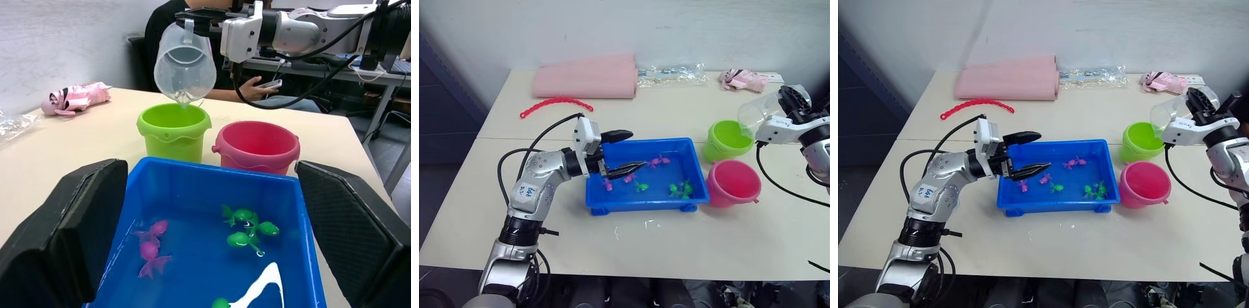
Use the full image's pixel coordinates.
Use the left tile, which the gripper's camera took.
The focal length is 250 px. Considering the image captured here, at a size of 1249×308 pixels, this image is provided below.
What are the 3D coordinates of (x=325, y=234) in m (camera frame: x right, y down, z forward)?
(0.039, 0.025, 0.079)

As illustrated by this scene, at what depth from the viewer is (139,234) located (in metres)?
0.28

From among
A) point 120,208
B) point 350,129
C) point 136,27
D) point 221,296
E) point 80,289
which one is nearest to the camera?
point 80,289

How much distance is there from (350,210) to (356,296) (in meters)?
0.02

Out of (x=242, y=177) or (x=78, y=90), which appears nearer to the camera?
(x=242, y=177)

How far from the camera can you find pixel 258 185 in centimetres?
28.4

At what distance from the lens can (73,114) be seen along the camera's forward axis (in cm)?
61.8

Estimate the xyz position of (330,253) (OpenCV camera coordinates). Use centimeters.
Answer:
(3.9, 3.1, 7.7)

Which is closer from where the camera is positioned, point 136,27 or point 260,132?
point 260,132

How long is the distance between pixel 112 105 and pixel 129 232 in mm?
486

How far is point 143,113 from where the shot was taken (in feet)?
1.26

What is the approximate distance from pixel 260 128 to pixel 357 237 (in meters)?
0.32

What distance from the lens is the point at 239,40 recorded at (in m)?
0.28

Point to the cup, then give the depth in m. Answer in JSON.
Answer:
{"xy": [185, 63], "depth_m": 0.366}

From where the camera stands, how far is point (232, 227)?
0.969 ft

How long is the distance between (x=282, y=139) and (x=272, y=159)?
72 millimetres

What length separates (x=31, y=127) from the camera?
0.54 metres

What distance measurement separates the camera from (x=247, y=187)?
28.8 cm
